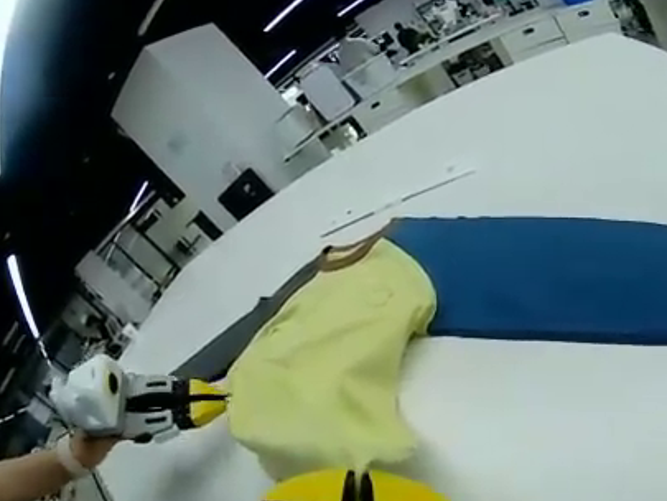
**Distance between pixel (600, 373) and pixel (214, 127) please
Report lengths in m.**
approximately 3.08 metres

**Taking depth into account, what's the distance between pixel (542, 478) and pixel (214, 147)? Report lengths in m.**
approximately 3.15 metres

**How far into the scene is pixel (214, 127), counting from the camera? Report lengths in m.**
approximately 2.75 metres

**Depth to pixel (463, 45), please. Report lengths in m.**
approximately 2.06 metres

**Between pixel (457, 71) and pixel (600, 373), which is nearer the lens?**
pixel (600, 373)

